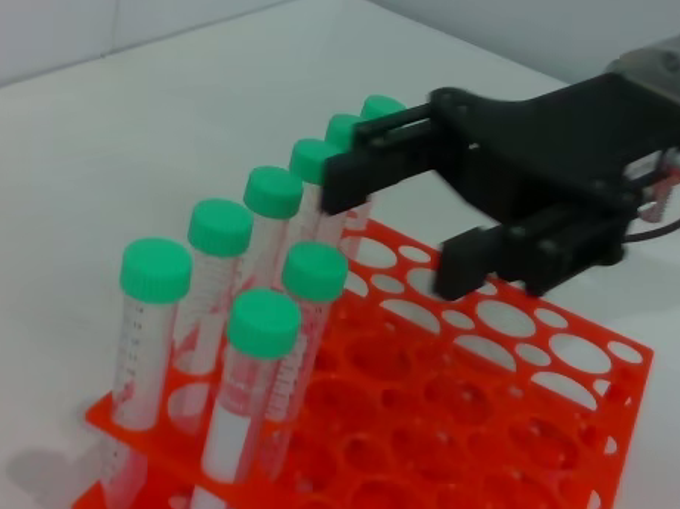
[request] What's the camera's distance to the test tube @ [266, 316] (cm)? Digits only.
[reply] 25.6
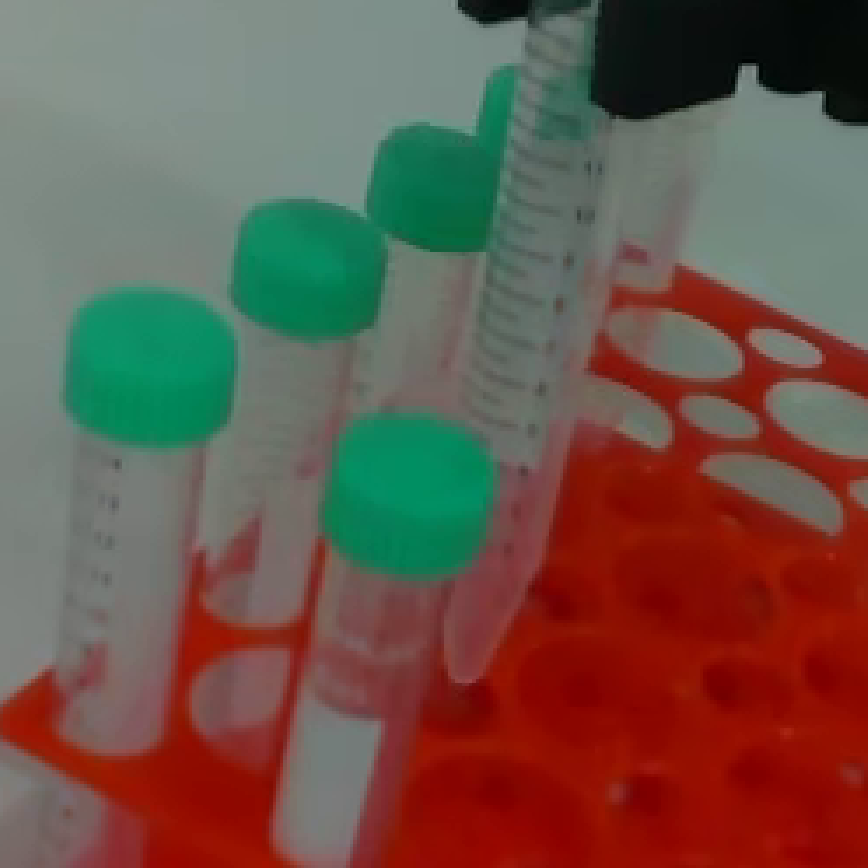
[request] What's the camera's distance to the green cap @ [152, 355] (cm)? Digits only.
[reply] 25.8
